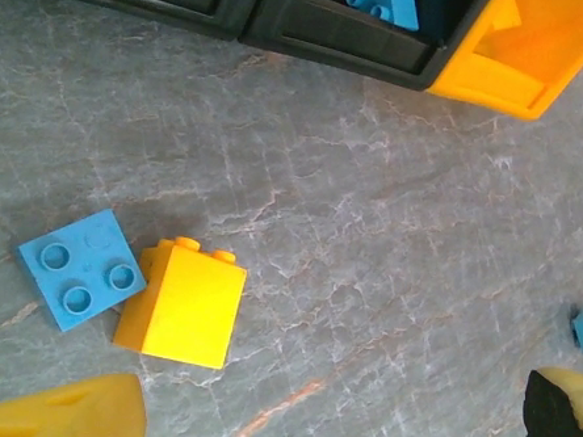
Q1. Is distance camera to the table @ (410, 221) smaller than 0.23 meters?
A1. No.

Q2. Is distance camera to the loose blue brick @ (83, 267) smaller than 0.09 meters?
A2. No.

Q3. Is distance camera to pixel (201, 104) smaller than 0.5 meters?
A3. Yes.

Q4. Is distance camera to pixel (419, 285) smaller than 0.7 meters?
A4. Yes.

